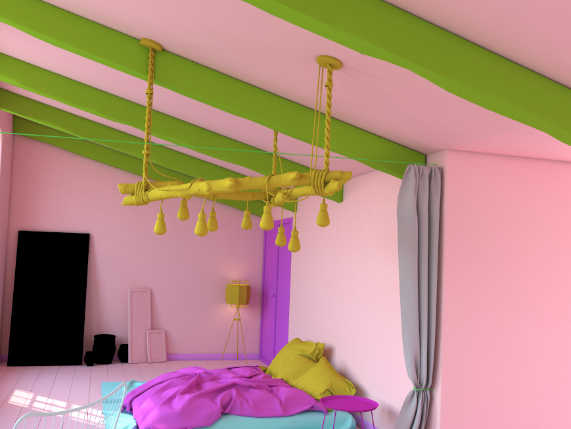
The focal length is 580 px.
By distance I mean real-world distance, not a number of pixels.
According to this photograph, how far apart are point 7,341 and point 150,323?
235 centimetres

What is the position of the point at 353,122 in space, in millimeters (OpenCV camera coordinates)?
(619, -838, 5353)

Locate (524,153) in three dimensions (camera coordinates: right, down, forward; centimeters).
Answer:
(218, -55, 543)

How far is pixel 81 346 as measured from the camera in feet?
31.3

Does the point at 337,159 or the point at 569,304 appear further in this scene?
the point at 337,159

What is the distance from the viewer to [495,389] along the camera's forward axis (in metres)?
5.35

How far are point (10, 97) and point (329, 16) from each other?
6.39 m

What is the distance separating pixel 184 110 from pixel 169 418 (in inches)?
131

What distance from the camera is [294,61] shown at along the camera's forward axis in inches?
175

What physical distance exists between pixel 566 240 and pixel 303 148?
2849 millimetres

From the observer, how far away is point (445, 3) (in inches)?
125

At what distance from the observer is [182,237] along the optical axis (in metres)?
10.6

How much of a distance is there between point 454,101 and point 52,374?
7204mm

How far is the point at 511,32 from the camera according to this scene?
10.7 ft

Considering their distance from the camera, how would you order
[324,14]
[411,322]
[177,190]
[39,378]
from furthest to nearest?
[39,378] → [411,322] → [177,190] → [324,14]

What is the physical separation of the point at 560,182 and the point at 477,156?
0.94 metres

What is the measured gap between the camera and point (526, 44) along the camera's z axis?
334cm

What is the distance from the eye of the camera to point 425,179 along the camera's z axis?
209 inches

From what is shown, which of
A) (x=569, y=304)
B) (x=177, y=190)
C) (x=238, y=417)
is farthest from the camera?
(x=238, y=417)

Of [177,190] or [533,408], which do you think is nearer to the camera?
[177,190]

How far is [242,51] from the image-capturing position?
4.53m

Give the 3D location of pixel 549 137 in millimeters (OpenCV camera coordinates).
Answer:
(2111, -610, 4759)

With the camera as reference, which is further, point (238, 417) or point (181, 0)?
point (238, 417)
